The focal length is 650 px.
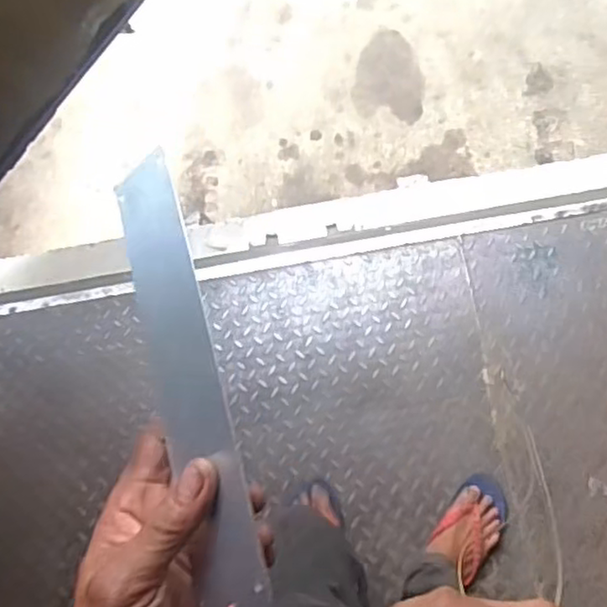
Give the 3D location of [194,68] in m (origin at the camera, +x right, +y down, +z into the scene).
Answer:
(-0.402, -0.878, 2.372)

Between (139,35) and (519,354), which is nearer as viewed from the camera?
(519,354)

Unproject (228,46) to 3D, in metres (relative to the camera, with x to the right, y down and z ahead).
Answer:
(-0.280, -0.970, 2.375)

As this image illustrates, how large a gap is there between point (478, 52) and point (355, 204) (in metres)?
1.181

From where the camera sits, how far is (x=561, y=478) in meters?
1.215

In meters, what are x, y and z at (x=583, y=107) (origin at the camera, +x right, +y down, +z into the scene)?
(1.018, -0.703, 2.154)

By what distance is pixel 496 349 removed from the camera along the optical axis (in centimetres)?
127.3

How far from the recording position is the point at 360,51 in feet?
7.639

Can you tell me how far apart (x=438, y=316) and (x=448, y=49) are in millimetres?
1390

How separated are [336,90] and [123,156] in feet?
2.618

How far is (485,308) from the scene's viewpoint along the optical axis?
4.225 ft

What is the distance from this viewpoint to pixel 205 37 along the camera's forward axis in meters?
2.384

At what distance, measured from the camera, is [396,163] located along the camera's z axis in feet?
7.367

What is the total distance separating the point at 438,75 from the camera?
2244 mm

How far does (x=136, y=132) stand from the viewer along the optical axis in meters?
2.358

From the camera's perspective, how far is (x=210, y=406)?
35.0 centimetres

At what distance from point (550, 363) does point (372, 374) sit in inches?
13.76

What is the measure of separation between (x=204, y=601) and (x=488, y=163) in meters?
2.060

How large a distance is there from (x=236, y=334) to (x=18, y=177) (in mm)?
1376

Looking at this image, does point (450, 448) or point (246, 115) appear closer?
point (450, 448)
